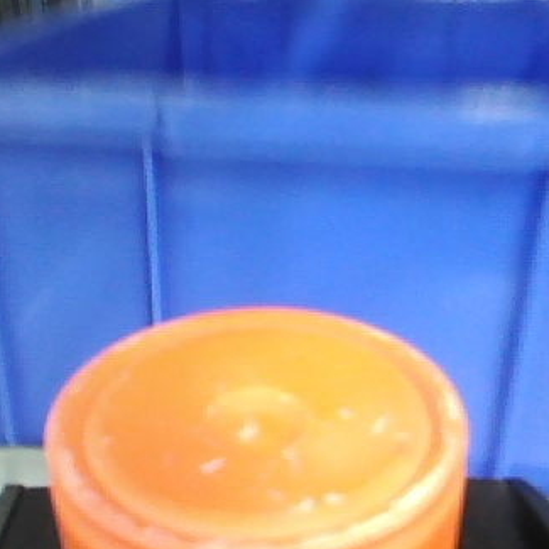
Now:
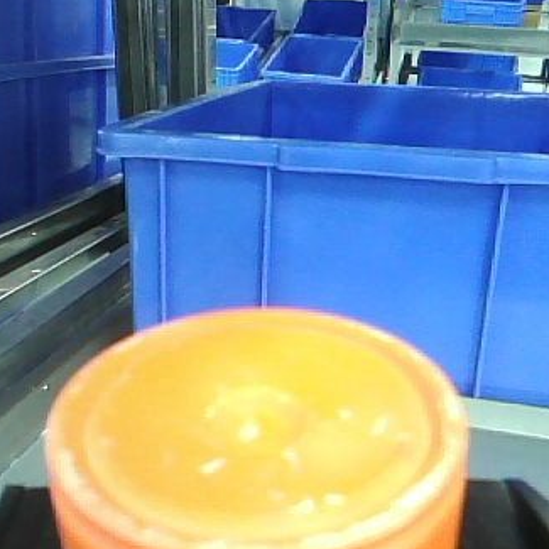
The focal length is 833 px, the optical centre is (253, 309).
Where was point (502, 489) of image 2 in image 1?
on the gripper
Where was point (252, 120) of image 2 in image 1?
[153, 41]
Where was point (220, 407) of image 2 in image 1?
moved
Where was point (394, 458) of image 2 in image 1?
moved
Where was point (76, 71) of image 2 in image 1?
out of view
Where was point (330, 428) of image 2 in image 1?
moved
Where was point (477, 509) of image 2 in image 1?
on the gripper
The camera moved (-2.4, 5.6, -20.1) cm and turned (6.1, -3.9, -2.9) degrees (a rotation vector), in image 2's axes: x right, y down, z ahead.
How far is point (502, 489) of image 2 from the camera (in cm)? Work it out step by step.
Same point in image 1: it moves with the camera, so can't triangulate
Depth ≈ 11.0 cm
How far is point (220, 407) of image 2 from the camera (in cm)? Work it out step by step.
Same point in image 1: it moved, so can't triangulate
Depth ≈ 9.3 cm
